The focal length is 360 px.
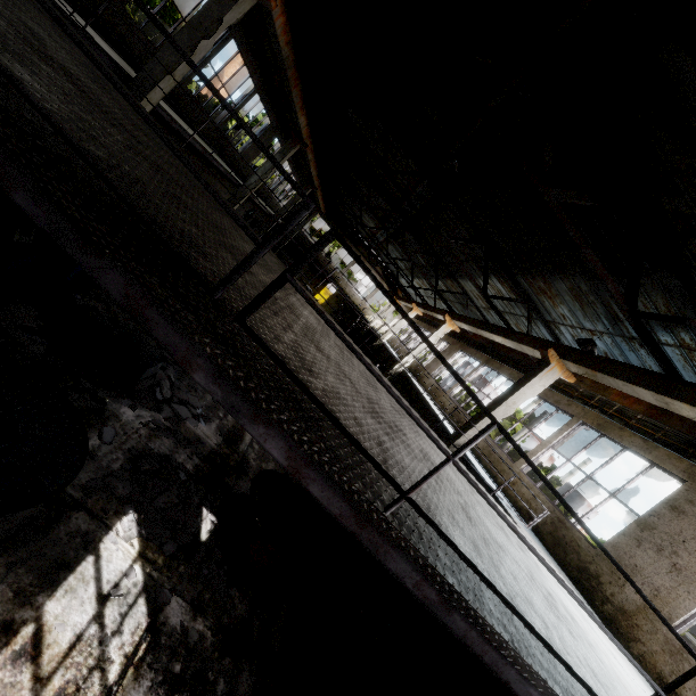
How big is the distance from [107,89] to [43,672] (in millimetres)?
5985

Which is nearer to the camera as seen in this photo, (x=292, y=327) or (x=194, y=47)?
(x=292, y=327)

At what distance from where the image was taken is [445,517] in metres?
2.66

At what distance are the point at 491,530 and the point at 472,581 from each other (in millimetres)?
2301

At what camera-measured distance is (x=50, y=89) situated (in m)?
2.16

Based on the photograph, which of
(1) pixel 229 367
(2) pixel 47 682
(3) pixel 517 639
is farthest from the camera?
(2) pixel 47 682

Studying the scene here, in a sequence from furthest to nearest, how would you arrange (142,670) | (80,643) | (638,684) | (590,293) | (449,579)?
(590,293)
(638,684)
(142,670)
(80,643)
(449,579)

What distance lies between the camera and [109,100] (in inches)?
141

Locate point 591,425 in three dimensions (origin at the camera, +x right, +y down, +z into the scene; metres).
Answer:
(7.79, 2.49, 11.61)

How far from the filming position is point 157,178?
2.85m

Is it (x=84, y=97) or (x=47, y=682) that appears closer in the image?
(x=84, y=97)

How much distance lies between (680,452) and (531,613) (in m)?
9.24

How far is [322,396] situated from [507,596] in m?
1.88

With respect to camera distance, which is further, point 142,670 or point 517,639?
point 142,670

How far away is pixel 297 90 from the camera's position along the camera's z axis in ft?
45.0

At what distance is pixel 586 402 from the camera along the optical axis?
12406 millimetres

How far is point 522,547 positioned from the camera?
5.35 m

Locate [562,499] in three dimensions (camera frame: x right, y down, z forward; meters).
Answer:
(1.00, 0.71, 1.71)

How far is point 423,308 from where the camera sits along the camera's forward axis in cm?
2678

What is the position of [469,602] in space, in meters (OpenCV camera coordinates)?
(0.60, 1.24, 1.79)

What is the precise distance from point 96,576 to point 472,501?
4677mm

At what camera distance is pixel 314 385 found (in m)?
2.29

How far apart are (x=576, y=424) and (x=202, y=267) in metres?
13.5
